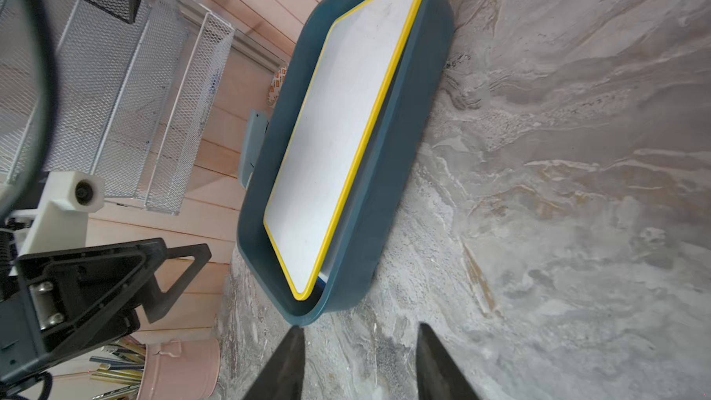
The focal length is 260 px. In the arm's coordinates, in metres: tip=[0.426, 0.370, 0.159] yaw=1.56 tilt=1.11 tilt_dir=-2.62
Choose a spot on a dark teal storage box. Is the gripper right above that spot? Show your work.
Dark teal storage box: at (362, 231)
Spot straight below the gripper: (363, 339)
Offset right in the image: about -0.083 m
Offset up in the image: about 0.069 m
Image right, in the arm's axes = (cos(yaw), sin(yaw)) = (cos(1.56), sin(1.56)) = (0.011, 1.000)
Image up, in the arm's axes = (-sin(yaw), cos(yaw)) = (-1.000, 0.011)
Move = offset right * image right + offset up * image up = -0.083 * (0.011, 1.000) + 0.069 * (-1.000, 0.011) = (-0.070, -0.082) m
Target = tip + move = (0.426, 0.370) + (-0.070, -0.082) = (0.356, 0.288) m
Distance to move = sqrt((-0.070)^2 + (-0.082)^2) = 0.108 m
Lined up (within 0.02 m)? 0.108 >= 0.02, so no
